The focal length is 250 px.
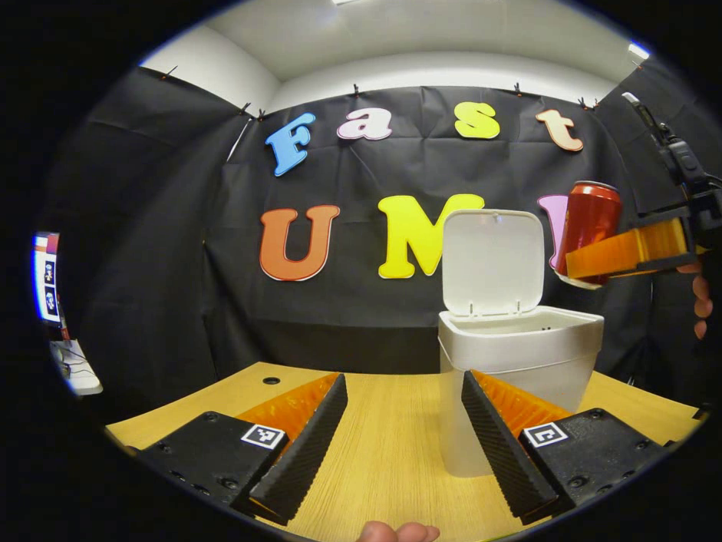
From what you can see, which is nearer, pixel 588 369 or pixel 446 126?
pixel 588 369

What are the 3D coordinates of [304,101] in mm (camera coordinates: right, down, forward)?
(-345, -973, 955)

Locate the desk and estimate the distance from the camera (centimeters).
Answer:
(380, 453), 32.1 centimeters

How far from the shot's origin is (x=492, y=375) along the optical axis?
193 millimetres

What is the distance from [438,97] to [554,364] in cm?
122.0

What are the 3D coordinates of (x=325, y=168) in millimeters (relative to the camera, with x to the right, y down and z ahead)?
(-155, -455, 892)

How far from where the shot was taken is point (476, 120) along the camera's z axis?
2.580 feet

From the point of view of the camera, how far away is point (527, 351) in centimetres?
18.4

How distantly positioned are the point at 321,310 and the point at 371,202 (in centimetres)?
46.1

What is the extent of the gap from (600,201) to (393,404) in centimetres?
61.1

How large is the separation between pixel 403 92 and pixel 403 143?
1.220 ft

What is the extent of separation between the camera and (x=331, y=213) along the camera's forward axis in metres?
0.874

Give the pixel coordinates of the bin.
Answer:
(519, 361)

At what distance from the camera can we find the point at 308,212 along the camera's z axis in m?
0.890

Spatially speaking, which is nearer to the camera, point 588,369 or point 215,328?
point 588,369

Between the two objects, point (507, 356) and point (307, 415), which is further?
point (507, 356)

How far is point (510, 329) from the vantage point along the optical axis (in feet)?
1.197

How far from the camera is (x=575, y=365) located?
0.175 meters

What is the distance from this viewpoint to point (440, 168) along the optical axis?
32.05 inches
